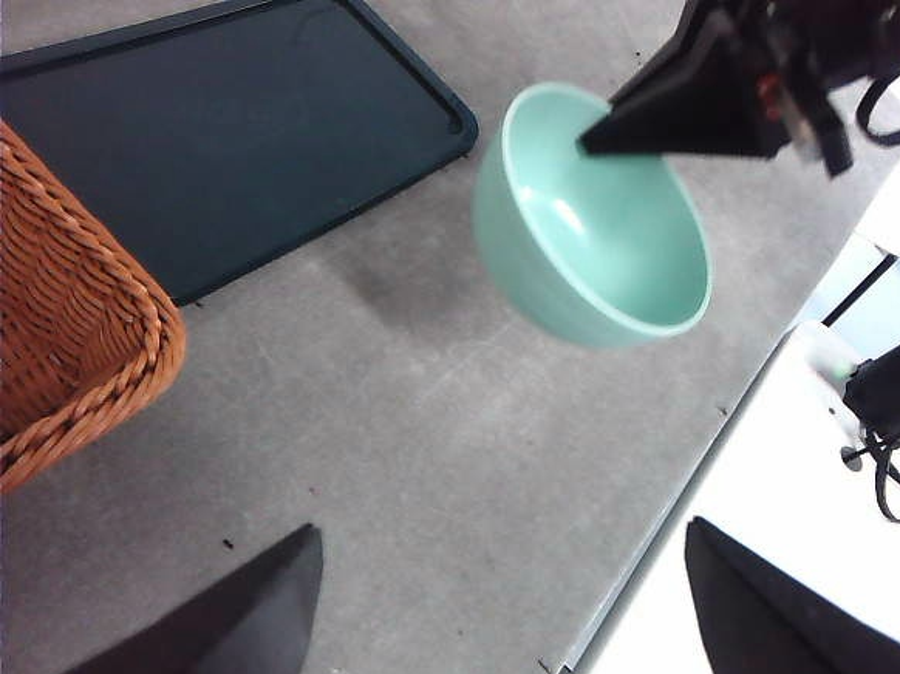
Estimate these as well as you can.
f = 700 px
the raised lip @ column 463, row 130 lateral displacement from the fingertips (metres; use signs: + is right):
-0.031
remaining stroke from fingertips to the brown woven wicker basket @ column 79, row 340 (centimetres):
17.5
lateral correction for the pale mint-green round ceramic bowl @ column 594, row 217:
right
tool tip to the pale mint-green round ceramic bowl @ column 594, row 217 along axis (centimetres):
26.7
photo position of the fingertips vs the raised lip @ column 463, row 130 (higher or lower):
lower
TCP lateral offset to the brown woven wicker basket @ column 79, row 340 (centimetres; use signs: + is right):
-17.8
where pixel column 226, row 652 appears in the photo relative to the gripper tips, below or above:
below
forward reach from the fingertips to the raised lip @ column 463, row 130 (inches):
16.1
